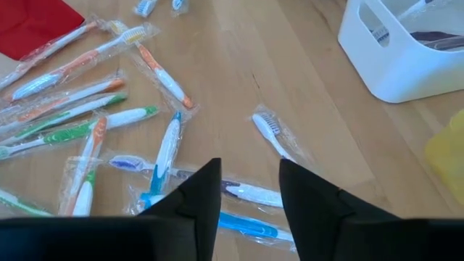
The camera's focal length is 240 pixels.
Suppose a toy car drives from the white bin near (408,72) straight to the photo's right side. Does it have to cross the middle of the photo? no
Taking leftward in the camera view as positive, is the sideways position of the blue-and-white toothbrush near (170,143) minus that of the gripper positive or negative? positive
